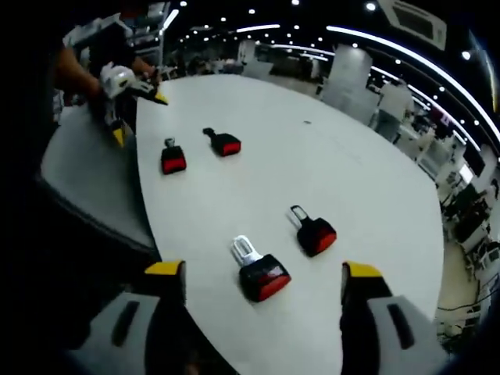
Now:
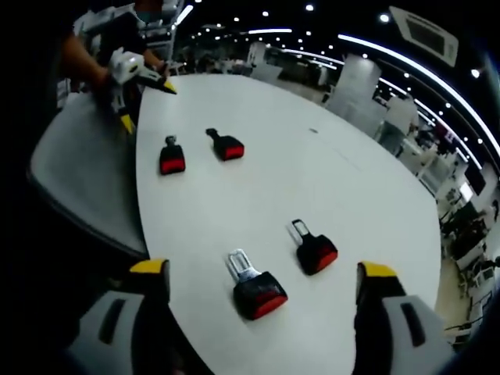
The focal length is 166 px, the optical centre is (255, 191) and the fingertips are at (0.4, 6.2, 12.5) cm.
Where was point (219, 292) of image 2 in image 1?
[225, 278]
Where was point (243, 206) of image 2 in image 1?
[243, 197]
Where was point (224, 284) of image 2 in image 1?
[229, 270]
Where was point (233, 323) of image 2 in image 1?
[241, 307]
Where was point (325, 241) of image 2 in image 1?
[323, 223]
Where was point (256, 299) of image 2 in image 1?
[261, 282]
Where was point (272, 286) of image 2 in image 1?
[275, 268]
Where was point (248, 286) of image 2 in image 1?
[252, 270]
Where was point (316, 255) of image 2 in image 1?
[315, 237]
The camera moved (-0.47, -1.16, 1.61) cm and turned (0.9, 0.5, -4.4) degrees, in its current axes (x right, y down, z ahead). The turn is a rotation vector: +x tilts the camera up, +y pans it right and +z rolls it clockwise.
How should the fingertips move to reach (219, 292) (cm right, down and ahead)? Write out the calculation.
In image 1: (225, 278)
Lens distortion: too large to triangulate
Estimated depth: about 16.3 cm
Right of the camera: about -4.1 cm
Down from the camera: about 11.7 cm
From the fingertips = (right, down, depth) - fingertips = (-4.1, 11.7, 16.3) - (0.4, 6.2, 12.5) = (-4.5, 5.5, 3.8) cm
Between the fingers? no
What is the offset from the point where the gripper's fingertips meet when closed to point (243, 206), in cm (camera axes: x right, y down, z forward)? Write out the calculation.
In image 1: (243, 197)
Lens distortion: small
Corrected for the turn = (243, 197) rotated by (-0.9, -0.5, 4.4) degrees = (241, 199)
Parallax in y = 199 - 206 = -7 px, too small to triangulate
Estimated depth: about 26.3 cm
Right of the camera = (x - centre x) * depth / focal length = (243 - 255) * 26.3 / 166 = -1.9 cm
Down from the camera = (y - centre y) * depth / focal length = (206 - 191) * 26.3 / 166 = 2.4 cm
From the fingertips = (right, down, depth) - fingertips = (-1.9, 2.4, 26.3) - (0.4, 6.2, 12.5) = (-2.3, -3.8, 13.8) cm
Between the fingers? no
